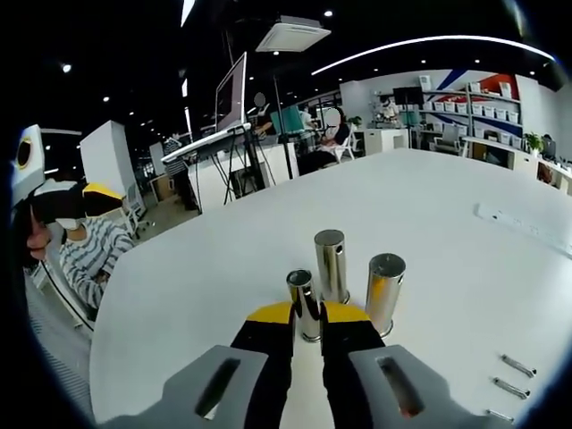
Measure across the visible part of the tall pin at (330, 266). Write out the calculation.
Physical size ≈ 1.9 cm
Endpoints: (318, 268), (346, 265)
Size in pixels = sqrt((346 - 318)^2 + (268 - 265)^2) = 28 px
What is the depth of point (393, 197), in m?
0.307
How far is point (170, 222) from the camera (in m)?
2.534
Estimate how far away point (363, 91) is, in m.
4.652
